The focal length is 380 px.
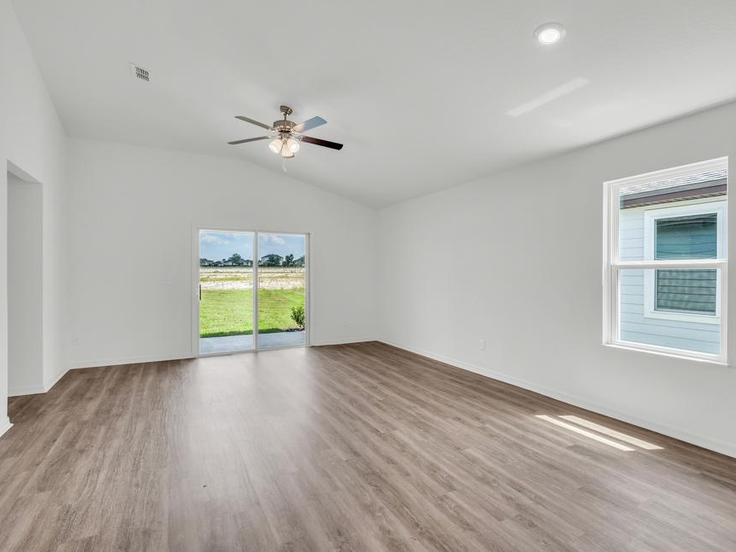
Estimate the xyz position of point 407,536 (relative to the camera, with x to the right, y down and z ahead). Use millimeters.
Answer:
(199, 1320, 1922)

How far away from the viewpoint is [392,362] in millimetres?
5718

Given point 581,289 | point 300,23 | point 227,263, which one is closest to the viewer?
point 300,23

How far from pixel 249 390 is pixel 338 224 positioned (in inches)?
144

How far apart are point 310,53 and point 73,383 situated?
4686 mm

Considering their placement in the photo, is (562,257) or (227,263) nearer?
(562,257)

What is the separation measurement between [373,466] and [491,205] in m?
3.50

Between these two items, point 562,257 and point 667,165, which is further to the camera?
point 562,257

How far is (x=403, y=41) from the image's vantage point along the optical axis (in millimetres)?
2725

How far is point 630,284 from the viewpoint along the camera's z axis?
3529 millimetres

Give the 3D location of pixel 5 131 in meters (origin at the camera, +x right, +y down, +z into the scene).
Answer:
(-2.98, -1.19, 3.16)

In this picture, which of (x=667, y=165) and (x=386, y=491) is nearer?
(x=386, y=491)

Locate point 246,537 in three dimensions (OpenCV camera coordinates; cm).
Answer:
(-61, 132, 193)

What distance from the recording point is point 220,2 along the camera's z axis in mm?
2686

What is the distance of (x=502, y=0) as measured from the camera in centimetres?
220

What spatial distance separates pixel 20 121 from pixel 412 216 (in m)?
4.91

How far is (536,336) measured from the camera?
4.24 meters

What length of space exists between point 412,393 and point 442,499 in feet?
6.62

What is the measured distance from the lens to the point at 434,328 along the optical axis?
19.4ft

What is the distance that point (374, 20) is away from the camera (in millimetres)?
2591

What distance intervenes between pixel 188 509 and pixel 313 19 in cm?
325

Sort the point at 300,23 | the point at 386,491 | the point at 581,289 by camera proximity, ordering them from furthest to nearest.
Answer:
1. the point at 581,289
2. the point at 300,23
3. the point at 386,491

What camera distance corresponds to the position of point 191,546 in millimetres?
1858
